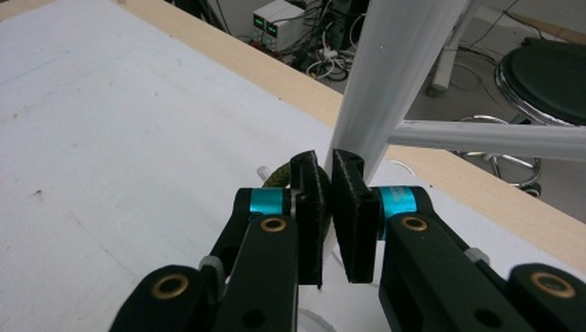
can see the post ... yes
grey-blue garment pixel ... not in view
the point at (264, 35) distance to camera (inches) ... 56.1
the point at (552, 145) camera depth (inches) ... 2.6
